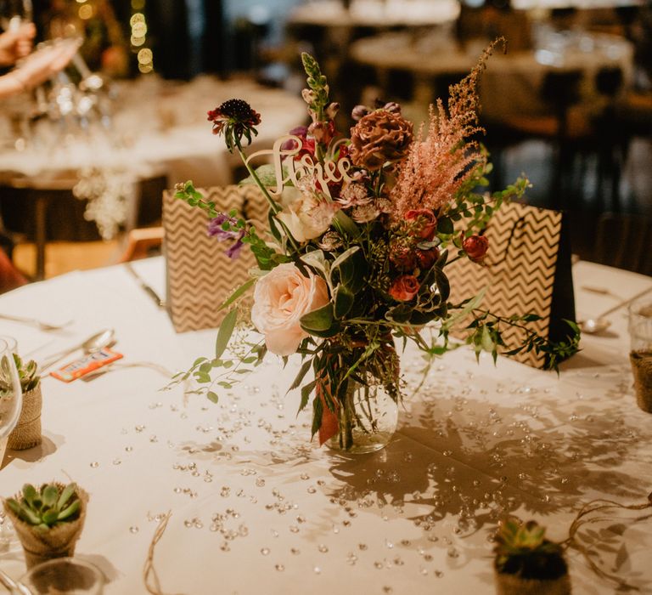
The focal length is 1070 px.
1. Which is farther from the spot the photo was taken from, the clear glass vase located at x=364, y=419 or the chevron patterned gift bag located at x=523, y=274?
The chevron patterned gift bag.
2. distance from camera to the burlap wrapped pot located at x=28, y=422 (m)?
~1.07 m.
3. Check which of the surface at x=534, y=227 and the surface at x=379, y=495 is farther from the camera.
The surface at x=534, y=227.
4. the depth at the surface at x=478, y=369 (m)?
~1.25 m.
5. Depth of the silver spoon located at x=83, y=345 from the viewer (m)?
~1.29 m.
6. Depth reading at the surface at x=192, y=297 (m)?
~1.33 m.
